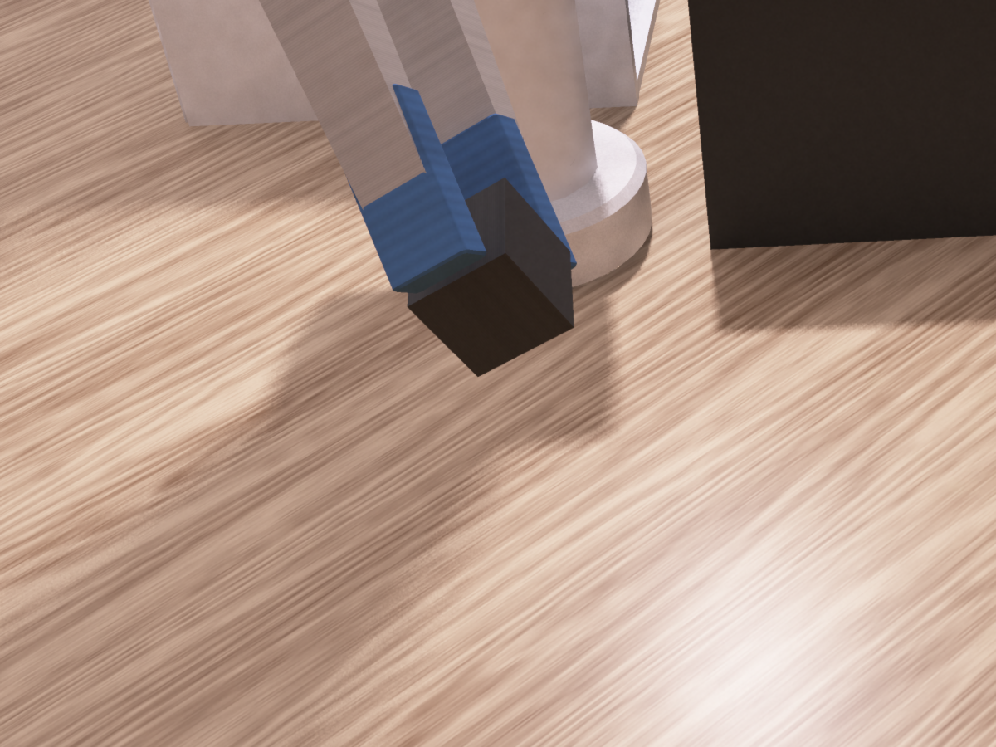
1. Which object lies further away from the lens, the block @ (502, 285) or point (886, 240)? Reply in plain English.
Point (886, 240) is the more distant one.
2. What distance separates point (444, 64) from the camera? Give it in inches. Reply in plain English.
Close to 13.7in.
3. Work out how far point (335, 676) is from the camera's viewpoint. Give it in inches. Reply in plain English.
I'd say 22.5in.
4. Tell me the distance between the camera and point (590, 267). Give it in inches. Reply in plain English.
The camera is 28.4in from point (590, 267).
5. From the camera's viewpoint, is point (472, 695) closer in than point (612, 103)? (yes/no)
yes
6. If I'm looking through this camera, how far away is point (184, 548)? Give it in inches. Reply in plain English.
The camera is 25.0in from point (184, 548).
